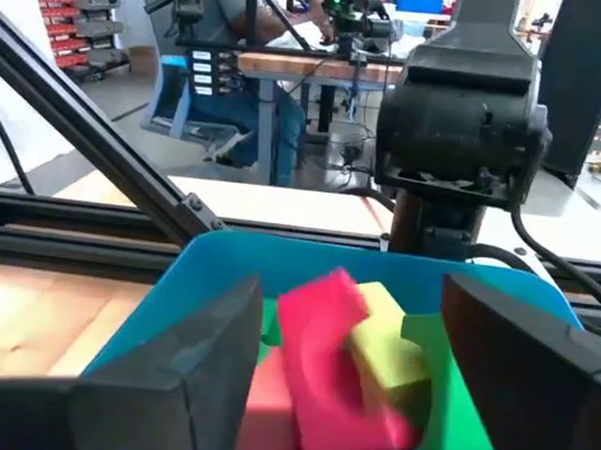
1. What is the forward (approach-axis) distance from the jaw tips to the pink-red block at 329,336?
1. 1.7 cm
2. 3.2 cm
2. 3.2 cm
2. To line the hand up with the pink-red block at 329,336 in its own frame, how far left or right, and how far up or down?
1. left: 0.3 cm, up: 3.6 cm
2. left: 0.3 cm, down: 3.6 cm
2. left: 0.3 cm, down: 3.6 cm
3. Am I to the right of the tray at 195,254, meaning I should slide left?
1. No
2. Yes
2. Yes
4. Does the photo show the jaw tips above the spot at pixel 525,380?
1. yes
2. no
1. yes
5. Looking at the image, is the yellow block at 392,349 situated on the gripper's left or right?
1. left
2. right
2. right
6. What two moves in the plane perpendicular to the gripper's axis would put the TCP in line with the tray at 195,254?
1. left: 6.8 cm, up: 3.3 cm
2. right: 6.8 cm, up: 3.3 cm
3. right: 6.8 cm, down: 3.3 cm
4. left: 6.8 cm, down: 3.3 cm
4. left: 6.8 cm, down: 3.3 cm
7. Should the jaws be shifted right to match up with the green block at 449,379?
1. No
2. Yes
2. Yes
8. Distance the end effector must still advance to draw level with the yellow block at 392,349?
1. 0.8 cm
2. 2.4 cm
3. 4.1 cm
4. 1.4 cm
2. 2.4 cm
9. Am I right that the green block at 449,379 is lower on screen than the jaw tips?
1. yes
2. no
1. yes
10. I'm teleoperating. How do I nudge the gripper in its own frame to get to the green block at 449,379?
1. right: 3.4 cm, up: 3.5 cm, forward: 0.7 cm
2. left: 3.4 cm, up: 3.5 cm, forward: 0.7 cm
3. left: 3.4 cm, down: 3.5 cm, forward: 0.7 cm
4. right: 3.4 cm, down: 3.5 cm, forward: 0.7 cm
4. right: 3.4 cm, down: 3.5 cm, forward: 0.7 cm
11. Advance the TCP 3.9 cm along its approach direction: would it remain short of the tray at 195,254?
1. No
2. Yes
2. Yes
